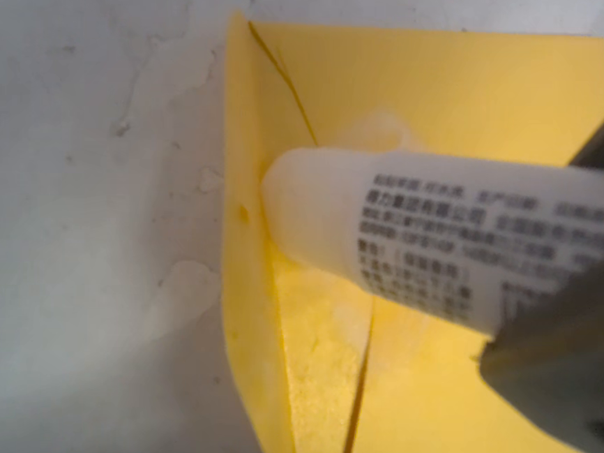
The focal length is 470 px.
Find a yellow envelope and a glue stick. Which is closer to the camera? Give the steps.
Yellow envelope: at (496, 96), depth: about 12.2 cm
Glue stick: at (463, 239), depth: about 6.4 cm
Depths: 6.4 < 12.2
Closer to the camera: glue stick
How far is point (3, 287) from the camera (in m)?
0.08
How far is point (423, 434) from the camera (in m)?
0.11
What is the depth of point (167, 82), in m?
0.09
